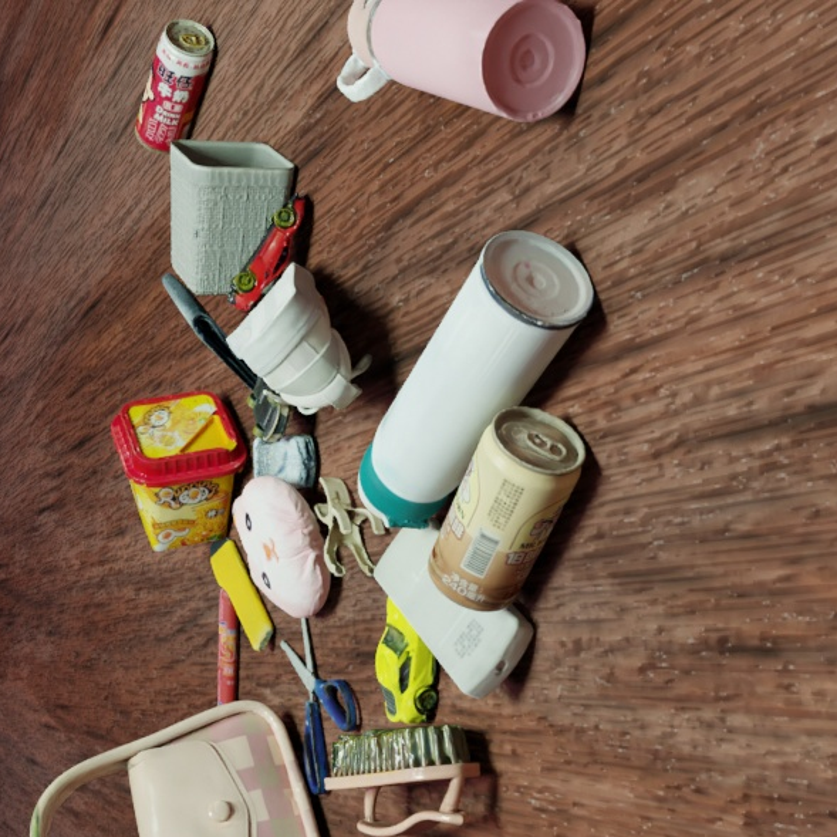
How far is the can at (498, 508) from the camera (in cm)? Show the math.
Opposite edges: (553, 415), (458, 604)
Real size parallel to the image plane ≈ 12.2 cm
Apparent size = √((553 - 458)² + (604 - 415)²) = 212 px
Focal length ≈ 1300 px
Distance = focal length · real size / apparent size = 1300 · 12.2 / 212 = 74.8 cm
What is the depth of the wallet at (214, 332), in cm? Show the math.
Opposite edges: (163, 274), (256, 389)
Real size parallel to the image plane ≈ 13.0 cm
Apparent size = √((256 - 163)² + (389 - 274)²) = 148 px
Distance = focal length · real size / apparent size = 1300 · 13.0 / 148 = 114.2 cm
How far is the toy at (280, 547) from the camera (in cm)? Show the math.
Opposite edges: (259, 477), (308, 617)
Real size parallel to the image plane ≈ 12.4 cm
Apparent size = √((308 - 259)² + (617 - 477)²) = 148 px
Distance = focal length · real size / apparent size = 1300 · 12.4 / 148 = 108.9 cm
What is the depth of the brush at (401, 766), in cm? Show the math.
Opposite edges: (321, 777), (478, 776)
Real size parallel to the image plane ≈ 10.4 cm
Apparent size = √((478 - 321)² + (777 - 776)²) = 157 px
Distance = focal length · real size / apparent size = 1300 · 10.4 / 157 = 86.1 cm
